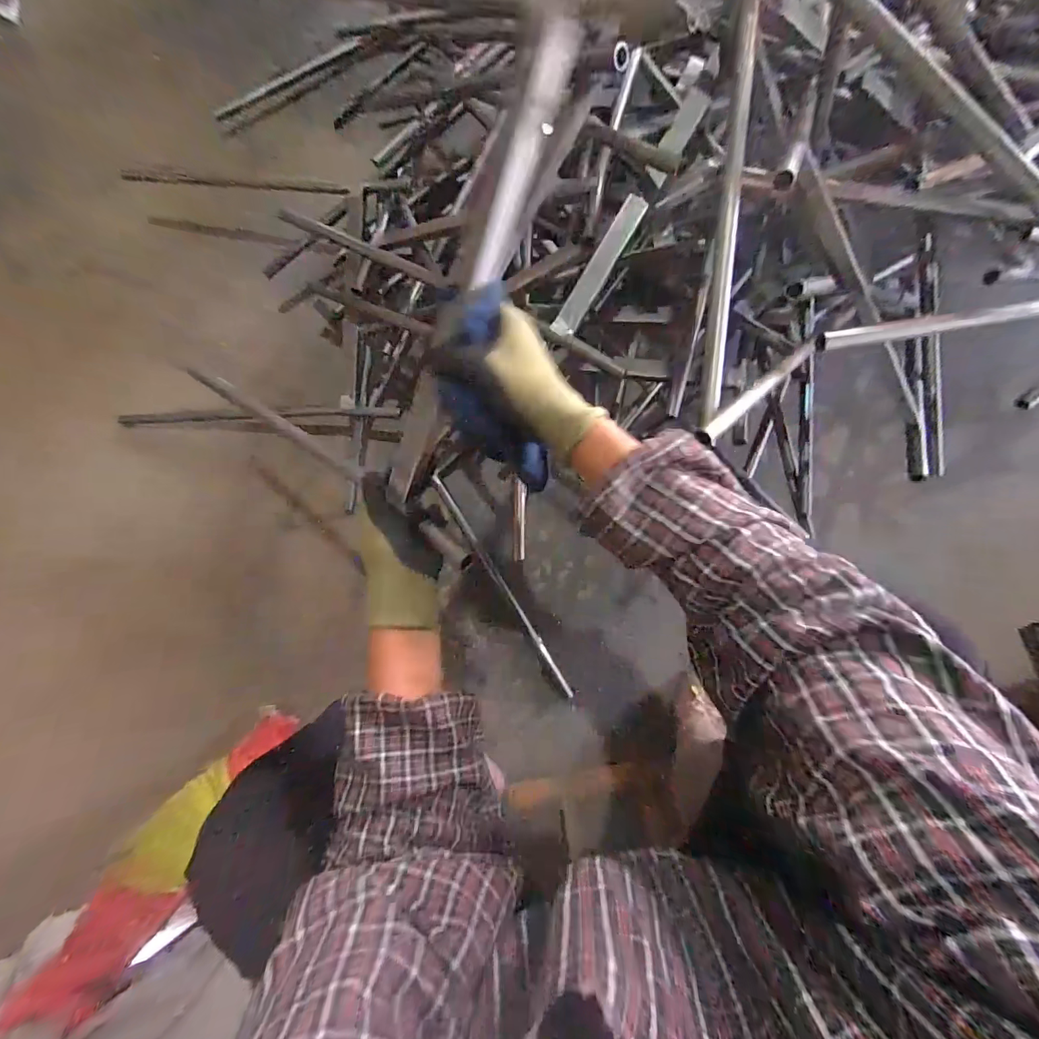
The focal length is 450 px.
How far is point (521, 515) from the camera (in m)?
0.69
